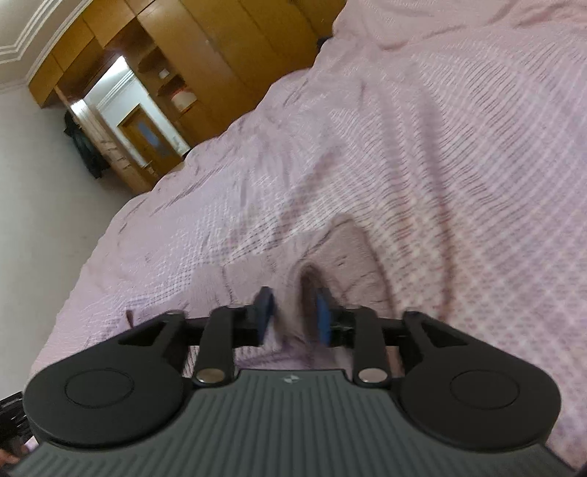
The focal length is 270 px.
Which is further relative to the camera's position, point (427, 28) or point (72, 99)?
point (72, 99)

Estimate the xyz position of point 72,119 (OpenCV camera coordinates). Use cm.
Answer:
(-230.5, -117.3, 204.3)

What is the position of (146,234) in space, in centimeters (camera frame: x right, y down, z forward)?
(-38.5, 0.9, 66.1)

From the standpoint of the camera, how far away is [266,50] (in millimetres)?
2041

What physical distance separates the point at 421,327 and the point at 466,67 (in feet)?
0.946

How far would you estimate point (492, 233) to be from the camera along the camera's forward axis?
13.7 centimetres

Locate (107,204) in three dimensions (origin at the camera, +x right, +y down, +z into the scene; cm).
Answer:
(-203.6, -29.0, 256.1)

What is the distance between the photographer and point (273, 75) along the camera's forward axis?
2.172 metres

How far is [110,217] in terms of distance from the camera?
2.527m

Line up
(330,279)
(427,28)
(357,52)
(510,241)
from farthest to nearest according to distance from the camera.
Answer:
(357,52), (427,28), (330,279), (510,241)

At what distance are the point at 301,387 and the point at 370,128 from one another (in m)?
0.299

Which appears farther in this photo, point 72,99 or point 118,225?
point 72,99

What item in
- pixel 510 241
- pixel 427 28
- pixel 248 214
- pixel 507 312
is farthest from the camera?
pixel 427 28

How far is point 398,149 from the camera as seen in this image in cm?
24.1

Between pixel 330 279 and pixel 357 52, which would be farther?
pixel 357 52

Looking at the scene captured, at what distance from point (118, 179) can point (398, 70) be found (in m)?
3.492

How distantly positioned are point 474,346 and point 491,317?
0.069 metres

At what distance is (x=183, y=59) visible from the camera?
1.997m

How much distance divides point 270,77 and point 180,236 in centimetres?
220.0

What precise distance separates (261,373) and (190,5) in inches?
108.95

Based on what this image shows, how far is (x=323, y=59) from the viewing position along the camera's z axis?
0.868 m

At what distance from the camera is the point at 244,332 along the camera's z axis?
91 mm

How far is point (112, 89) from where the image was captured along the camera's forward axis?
4.457 metres
